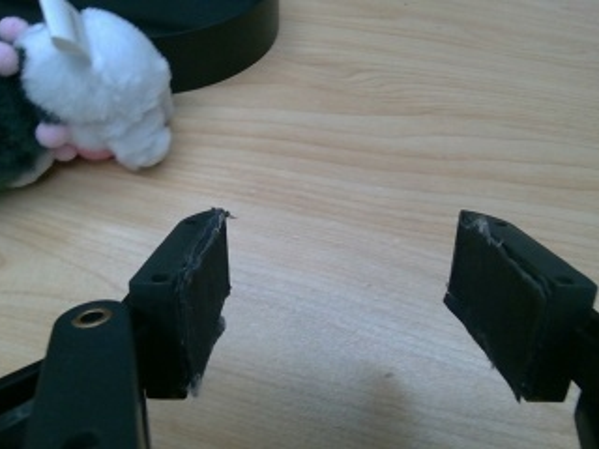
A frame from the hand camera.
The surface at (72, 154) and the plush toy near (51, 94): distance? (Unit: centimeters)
The straight-line distance between the surface at (72, 154) and the plush toy near (51, 94) is 2.8 cm.

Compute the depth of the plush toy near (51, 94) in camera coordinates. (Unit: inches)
The camera is separated from the plush toy near (51, 94) by 5.4 in.

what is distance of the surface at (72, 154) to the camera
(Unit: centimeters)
The surface at (72, 154) lies at roughly 15.9 cm from the camera.

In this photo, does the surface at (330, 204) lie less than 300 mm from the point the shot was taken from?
yes

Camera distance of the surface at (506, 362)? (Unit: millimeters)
From the lens, the surface at (506, 362) is about 77 mm away.

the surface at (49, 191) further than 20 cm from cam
no

